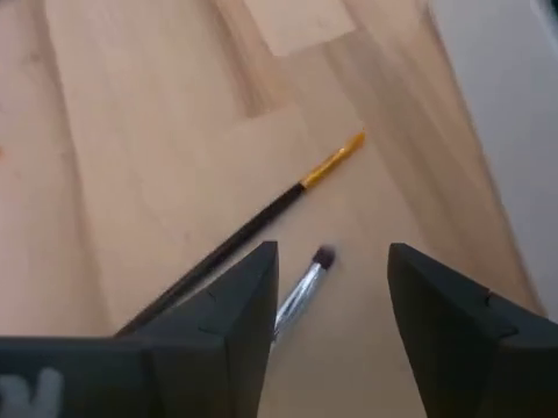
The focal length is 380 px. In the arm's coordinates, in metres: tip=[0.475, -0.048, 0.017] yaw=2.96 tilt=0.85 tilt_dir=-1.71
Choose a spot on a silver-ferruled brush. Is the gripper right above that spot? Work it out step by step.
Silver-ferruled brush: at (298, 294)
Going straight down, the gripper lands at: (338, 294)
Offset right in the image ≈ -0.013 m
Offset up in the image ≈ 0.001 m
Image right, in the arm's axes = (cos(yaw), sin(yaw)) = (cos(2.96), sin(2.96)) = (-0.984, 0.181)
Image up, in the arm's axes = (-sin(yaw), cos(yaw)) = (-0.181, -0.984)
Move = offset right × image right + offset up × image up = -0.013 × (-0.984, 0.181) + 0.001 × (-0.181, -0.984) = (0.013, -0.003) m
Target = tip + move = (0.475, -0.048) + (0.013, -0.003) = (0.488, -0.051) m
Length of the move = √(0.013² + (-0.003)²) = 0.013 m
Lined up (within 0.02 m)? 0.013 < 0.02, so yes
